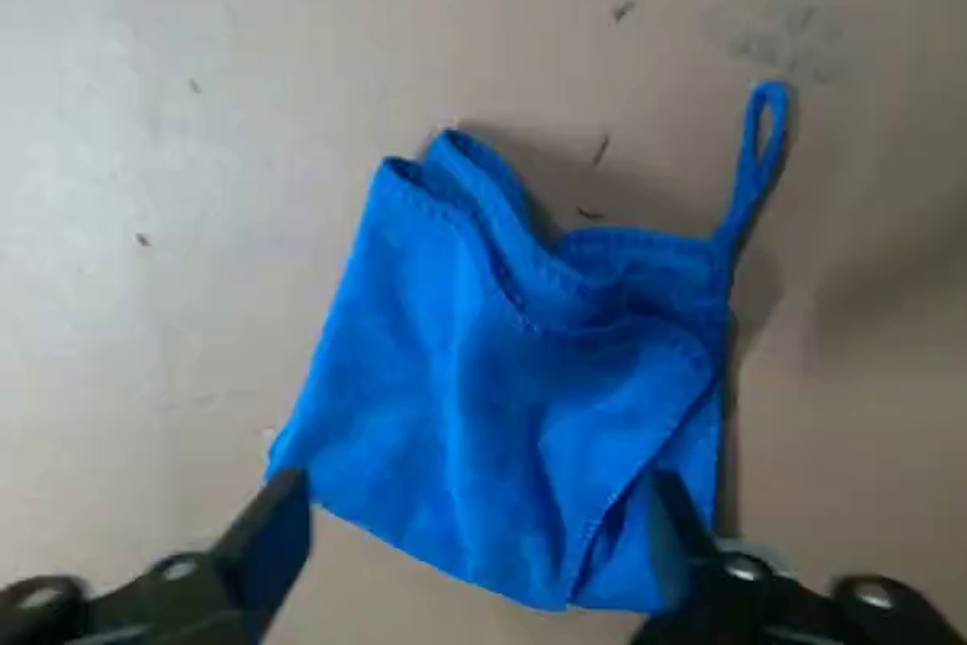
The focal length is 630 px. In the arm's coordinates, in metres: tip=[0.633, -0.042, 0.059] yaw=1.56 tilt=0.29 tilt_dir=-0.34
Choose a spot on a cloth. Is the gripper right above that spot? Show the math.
Cloth: at (502, 378)
Going straight down, the gripper lands at: (500, 394)
Error right in the image ≈ 0.001 m
Error up in the image ≈ 0.006 m
Image right, in the arm's axes = (cos(yaw), sin(yaw)) = (cos(1.56), sin(1.56)) = (0.011, 1.000)
Image up, in the arm's axes = (-sin(yaw), cos(yaw)) = (-1.000, 0.011)
Move = error right * image right + error up * image up = 0.001 * (0.011, 1.000) + 0.006 * (-1.000, 0.011) = (-0.006, 0.001) m
Goal = tip + move = (0.633, -0.042) + (-0.006, 0.001) = (0.627, -0.041) m
Length of the move = sqrt((-0.006)^2 + 0.001^2) = 0.006 m
Lined up (within 0.02 m)? 0.006 < 0.02, so yes
